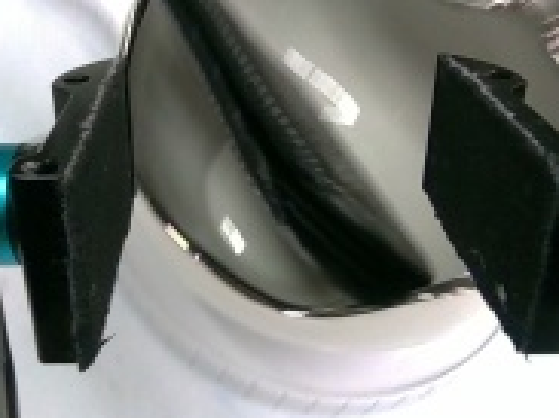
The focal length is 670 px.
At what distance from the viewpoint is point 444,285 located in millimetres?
155

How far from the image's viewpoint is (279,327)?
17.3cm

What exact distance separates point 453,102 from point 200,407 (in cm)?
14.6

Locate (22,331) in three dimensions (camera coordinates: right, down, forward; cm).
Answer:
(-8.5, 4.0, 21.7)

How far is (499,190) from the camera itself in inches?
3.76

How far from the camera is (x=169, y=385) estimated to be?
0.720 feet

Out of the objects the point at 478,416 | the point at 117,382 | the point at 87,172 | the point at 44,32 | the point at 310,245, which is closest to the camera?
the point at 87,172

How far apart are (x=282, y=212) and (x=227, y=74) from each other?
0.035 metres

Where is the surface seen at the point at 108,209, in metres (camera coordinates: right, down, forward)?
(-0.025, 0.000, 0.097)

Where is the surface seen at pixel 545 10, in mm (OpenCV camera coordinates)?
(67, -50, 169)

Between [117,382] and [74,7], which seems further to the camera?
[74,7]

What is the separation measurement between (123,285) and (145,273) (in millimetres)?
13

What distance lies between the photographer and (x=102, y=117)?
0.308 ft

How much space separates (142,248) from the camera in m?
0.225

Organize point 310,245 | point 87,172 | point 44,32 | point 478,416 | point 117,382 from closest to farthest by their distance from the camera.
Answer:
point 87,172 → point 310,245 → point 117,382 → point 478,416 → point 44,32

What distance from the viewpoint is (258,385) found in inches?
8.53

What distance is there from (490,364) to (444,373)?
2.7cm

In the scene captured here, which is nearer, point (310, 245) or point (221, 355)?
point (310, 245)

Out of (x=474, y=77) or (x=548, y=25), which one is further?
(x=548, y=25)

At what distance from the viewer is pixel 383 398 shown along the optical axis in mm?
224

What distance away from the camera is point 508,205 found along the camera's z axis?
93 millimetres

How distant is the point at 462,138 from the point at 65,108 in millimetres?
61
